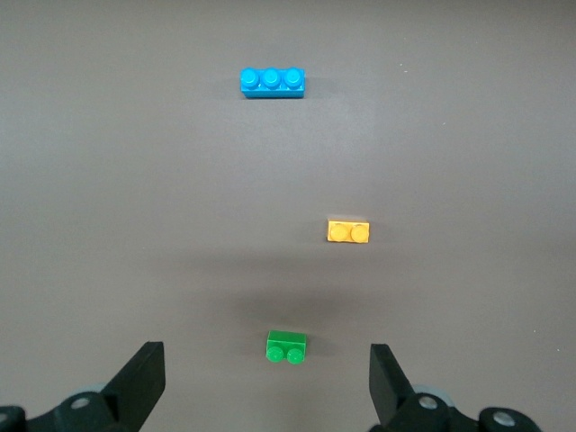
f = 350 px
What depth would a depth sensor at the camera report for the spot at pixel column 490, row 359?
59.5 cm
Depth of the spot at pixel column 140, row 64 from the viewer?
55.1 cm
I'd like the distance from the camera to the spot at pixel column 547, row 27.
52.7 cm
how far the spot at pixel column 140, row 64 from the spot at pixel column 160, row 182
18.8 cm
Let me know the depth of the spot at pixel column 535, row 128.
54.6 cm
